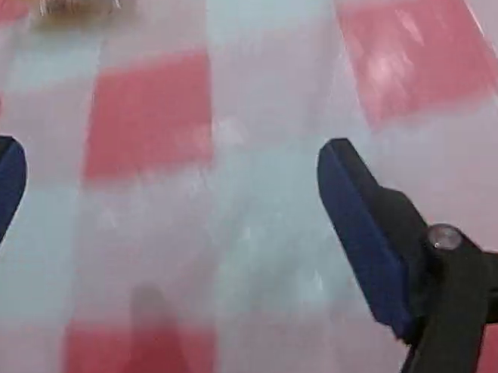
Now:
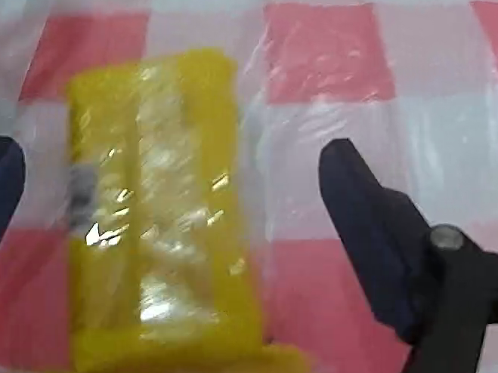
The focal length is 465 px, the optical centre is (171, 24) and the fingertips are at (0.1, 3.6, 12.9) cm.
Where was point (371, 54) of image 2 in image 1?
[466, 36]
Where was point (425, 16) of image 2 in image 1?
out of view
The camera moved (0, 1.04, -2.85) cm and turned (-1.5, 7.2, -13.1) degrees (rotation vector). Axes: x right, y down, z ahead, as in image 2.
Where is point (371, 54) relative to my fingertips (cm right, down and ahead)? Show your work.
In image 1: (466, 36)
Lens distortion: too large to triangulate
Estimated depth ~ 18.7 cm
Right of the camera ~ 8.6 cm
Down from the camera ~ 1.3 cm
Offset = (right, down, depth) - fingertips = (8.6, 1.3, 18.7) - (0.1, 3.6, 12.9) = (8.5, -2.3, 5.8) cm
Between the fingers? no
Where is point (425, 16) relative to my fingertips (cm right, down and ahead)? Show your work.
In image 1: out of view, so can't triangulate
Estimated depth ~ 19.7 cm
Right of the camera ~ 12.1 cm
Down from the camera ~ -0.4 cm
Offset = (right, down, depth) - fingertips = (12.1, -0.4, 19.7) - (0.1, 3.6, 12.9) = (12.0, -4.0, 6.8) cm
Between the fingers? no
